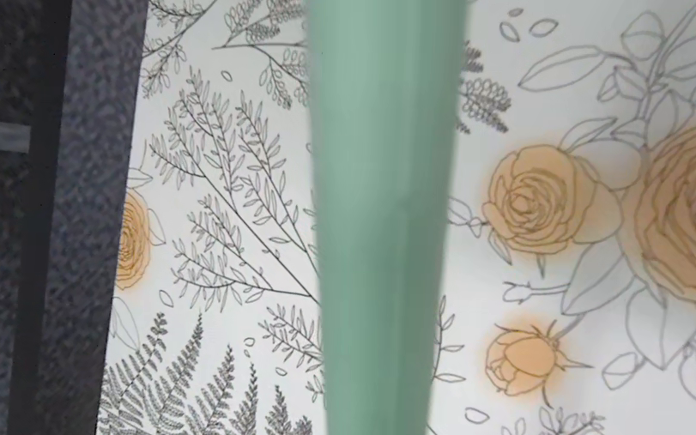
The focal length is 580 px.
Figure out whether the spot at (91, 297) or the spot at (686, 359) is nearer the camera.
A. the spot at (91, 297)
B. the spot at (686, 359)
B
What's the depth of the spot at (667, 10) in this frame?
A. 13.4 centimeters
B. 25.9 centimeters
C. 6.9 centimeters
A
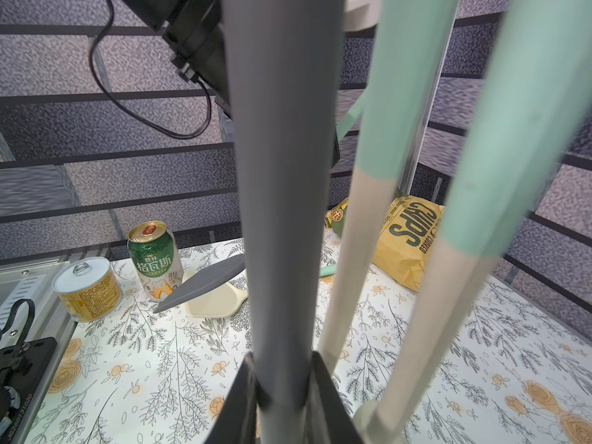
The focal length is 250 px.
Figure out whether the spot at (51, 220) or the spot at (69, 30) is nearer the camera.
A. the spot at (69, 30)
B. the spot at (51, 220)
A
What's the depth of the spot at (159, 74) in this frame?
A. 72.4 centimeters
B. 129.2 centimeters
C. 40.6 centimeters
C
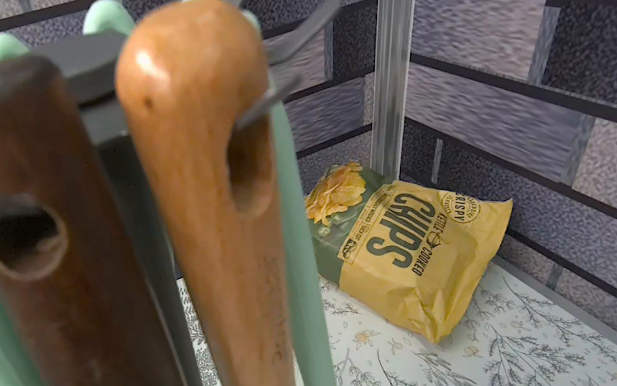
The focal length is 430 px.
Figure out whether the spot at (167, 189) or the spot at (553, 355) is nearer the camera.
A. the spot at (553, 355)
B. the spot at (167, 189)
B
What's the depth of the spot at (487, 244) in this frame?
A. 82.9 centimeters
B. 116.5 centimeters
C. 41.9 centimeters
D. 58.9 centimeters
D
